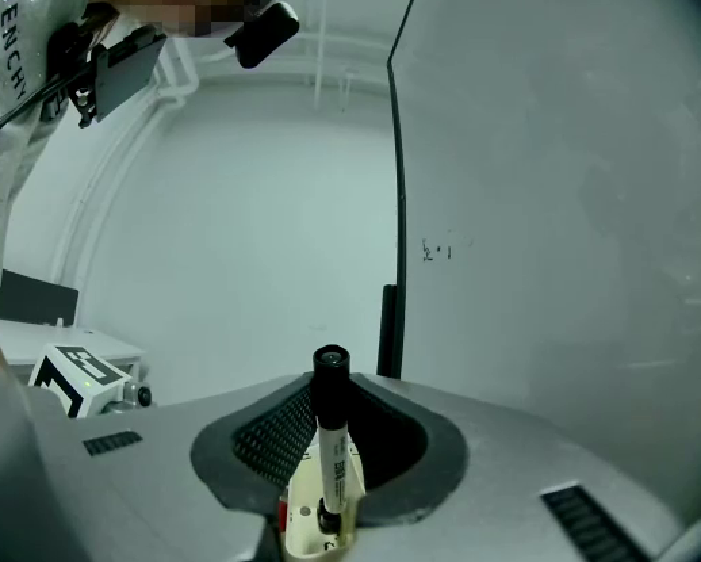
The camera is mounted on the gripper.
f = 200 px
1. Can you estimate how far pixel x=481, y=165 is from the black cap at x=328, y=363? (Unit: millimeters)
172 millimeters
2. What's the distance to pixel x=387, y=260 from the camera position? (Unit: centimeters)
148 centimeters
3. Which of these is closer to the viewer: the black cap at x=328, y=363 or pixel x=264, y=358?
the black cap at x=328, y=363
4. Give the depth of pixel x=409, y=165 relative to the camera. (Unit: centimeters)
26 centimeters
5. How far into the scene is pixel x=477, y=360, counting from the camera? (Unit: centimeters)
12 centimeters
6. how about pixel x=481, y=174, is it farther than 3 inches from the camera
yes
